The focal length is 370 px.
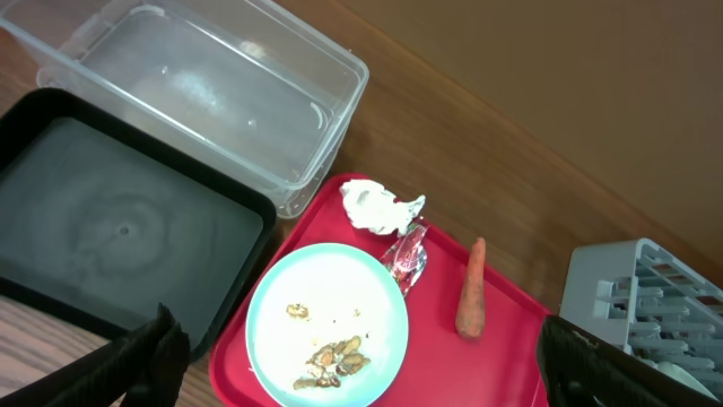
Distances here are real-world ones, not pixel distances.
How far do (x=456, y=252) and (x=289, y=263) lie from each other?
0.230 metres

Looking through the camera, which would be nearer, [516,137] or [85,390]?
[85,390]

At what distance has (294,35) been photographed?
42.9 centimetres

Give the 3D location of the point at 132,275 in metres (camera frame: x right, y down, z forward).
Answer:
(-0.236, 0.073, 0.373)

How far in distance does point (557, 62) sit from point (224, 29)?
0.464 meters

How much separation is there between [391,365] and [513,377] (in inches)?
7.40

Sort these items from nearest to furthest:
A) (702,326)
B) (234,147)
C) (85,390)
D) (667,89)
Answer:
(85,390) < (234,147) < (667,89) < (702,326)

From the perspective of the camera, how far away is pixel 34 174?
0.370 m

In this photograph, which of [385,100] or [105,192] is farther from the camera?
[385,100]

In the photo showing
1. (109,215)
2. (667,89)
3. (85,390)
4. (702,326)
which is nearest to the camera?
(85,390)

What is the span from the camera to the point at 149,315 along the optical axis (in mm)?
368

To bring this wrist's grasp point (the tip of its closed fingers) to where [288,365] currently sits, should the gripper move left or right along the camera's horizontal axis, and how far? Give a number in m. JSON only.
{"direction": "left", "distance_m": 0.078}

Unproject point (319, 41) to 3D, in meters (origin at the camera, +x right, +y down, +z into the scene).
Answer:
(-0.050, -0.187, 0.421)

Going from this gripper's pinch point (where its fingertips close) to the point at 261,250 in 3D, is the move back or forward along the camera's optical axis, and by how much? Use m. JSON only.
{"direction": "forward", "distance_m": 0.291}

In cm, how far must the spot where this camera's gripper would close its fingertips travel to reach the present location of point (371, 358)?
35.9

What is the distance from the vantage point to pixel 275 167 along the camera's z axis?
0.460 m

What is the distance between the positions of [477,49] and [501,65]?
45 millimetres

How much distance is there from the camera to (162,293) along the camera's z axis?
0.377 meters

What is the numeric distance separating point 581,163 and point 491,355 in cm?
38.9

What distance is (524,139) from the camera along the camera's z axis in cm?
63.7

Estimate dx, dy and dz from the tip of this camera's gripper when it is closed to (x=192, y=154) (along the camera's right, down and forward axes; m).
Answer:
(-0.177, -0.086, 0.287)

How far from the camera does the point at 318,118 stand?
1.645 feet

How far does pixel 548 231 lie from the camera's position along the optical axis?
0.592m

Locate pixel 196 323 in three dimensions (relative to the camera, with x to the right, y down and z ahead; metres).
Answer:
(-0.173, 0.124, 0.379)

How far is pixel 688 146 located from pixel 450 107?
356 millimetres

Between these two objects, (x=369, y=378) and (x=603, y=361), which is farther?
(x=369, y=378)

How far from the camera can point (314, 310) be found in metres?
0.415
